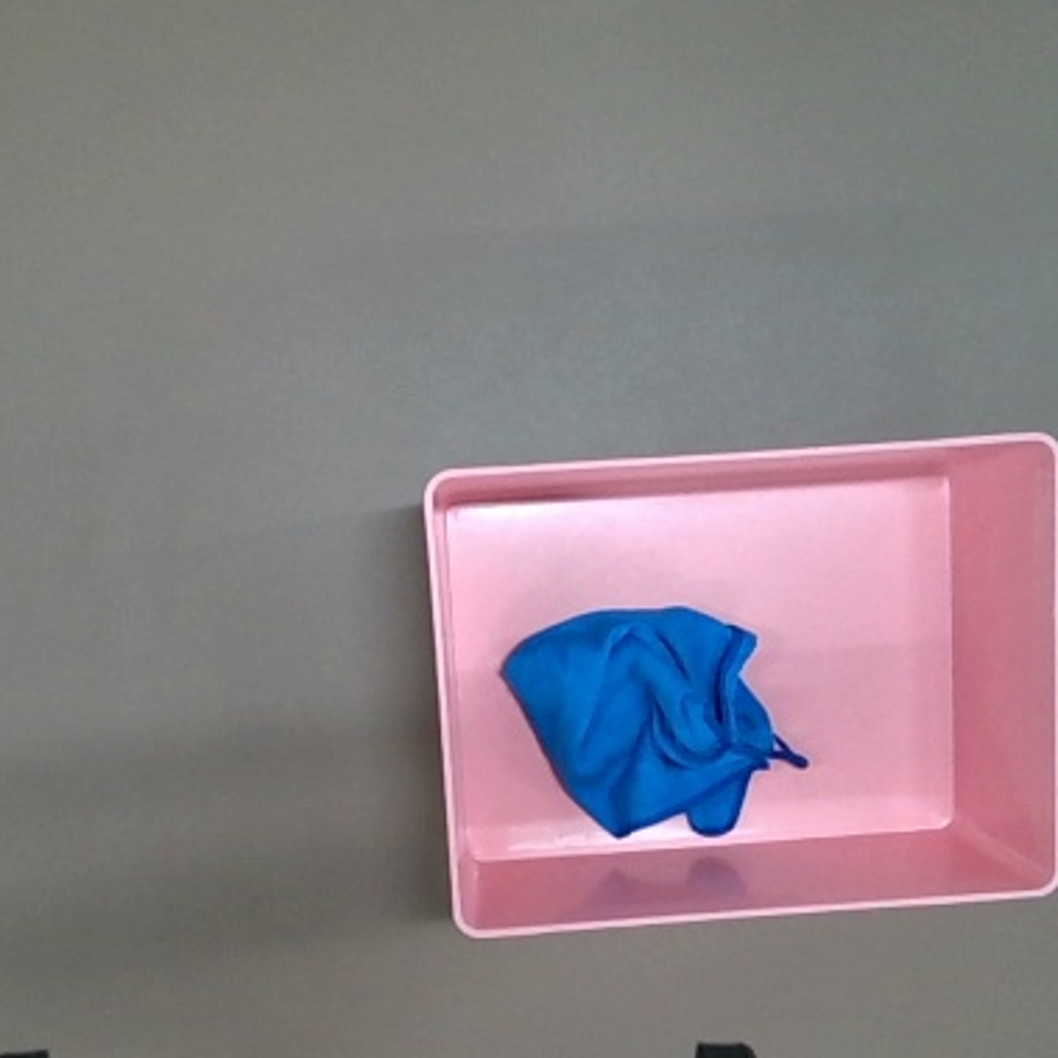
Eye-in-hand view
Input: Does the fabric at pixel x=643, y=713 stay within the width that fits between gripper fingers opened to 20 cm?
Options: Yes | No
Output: Yes
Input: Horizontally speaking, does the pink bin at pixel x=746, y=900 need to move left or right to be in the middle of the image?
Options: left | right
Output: left
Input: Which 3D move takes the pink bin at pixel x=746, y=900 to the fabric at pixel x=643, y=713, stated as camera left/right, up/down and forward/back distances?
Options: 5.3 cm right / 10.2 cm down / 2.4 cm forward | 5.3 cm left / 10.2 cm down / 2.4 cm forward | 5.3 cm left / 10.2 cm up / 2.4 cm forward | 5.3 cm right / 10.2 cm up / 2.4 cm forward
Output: 5.3 cm left / 10.2 cm up / 2.4 cm forward
